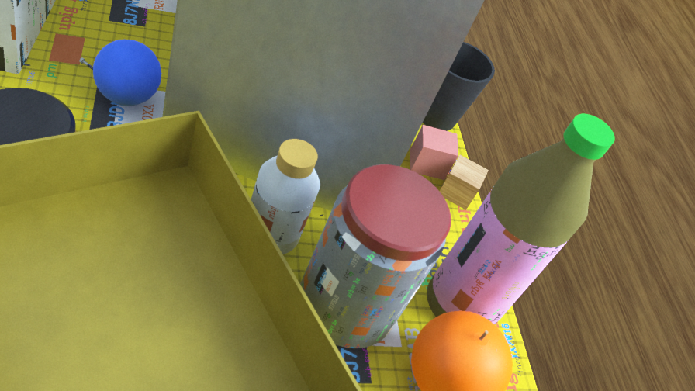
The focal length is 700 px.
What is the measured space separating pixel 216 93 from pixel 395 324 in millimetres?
244

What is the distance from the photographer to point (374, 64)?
0.520 metres

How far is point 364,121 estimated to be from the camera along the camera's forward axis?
0.560 m

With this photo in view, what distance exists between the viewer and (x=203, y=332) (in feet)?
1.717

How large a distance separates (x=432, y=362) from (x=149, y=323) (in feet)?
0.690

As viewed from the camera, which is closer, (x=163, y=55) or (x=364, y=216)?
(x=364, y=216)

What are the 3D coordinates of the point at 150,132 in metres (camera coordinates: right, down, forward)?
(-0.160, -0.051, 0.565)

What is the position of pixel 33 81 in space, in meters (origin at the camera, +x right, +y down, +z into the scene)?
(-0.288, -0.104, 0.639)

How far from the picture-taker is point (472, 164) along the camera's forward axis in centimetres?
69.2

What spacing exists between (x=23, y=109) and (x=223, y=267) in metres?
0.208

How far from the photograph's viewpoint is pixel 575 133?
457 millimetres

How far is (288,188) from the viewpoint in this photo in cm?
53.6

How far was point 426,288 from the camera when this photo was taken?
615 mm

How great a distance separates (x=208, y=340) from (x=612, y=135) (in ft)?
1.056

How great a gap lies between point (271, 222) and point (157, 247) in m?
0.093

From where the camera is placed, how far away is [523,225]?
49.2 cm

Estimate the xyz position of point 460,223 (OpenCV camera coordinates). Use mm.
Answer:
(110, 28, 680)

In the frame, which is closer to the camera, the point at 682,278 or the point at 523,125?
the point at 682,278

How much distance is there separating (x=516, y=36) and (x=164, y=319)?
98.8 centimetres

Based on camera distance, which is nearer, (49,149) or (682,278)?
(49,149)

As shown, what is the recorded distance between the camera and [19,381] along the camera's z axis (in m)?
0.462

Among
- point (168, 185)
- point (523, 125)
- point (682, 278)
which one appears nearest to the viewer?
point (168, 185)

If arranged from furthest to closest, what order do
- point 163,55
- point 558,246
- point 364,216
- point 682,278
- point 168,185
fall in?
1. point 682,278
2. point 163,55
3. point 168,185
4. point 558,246
5. point 364,216
